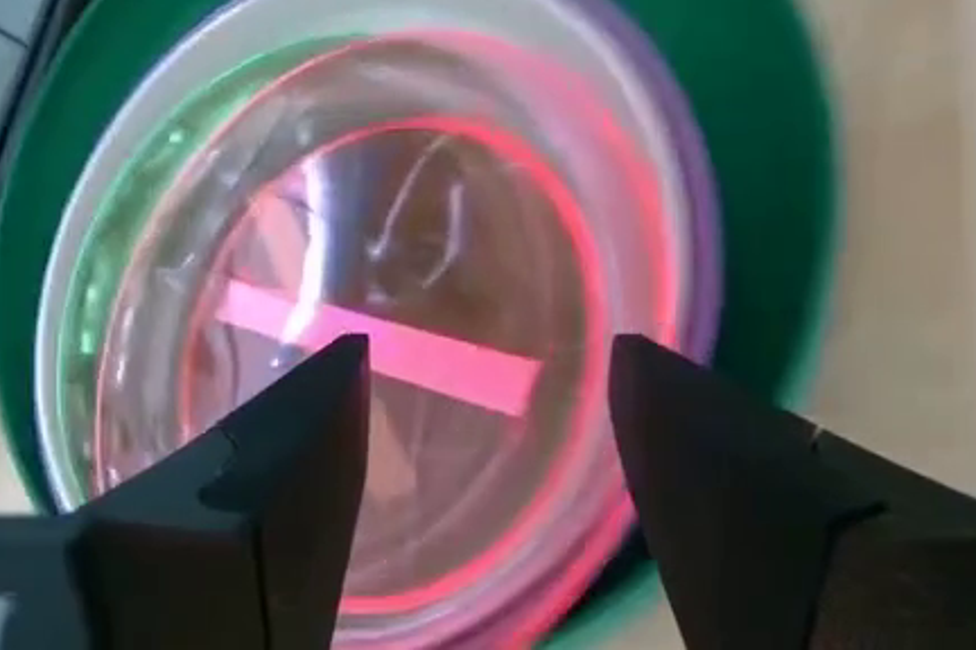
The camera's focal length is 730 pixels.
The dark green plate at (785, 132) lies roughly 11 cm from the fingertips.
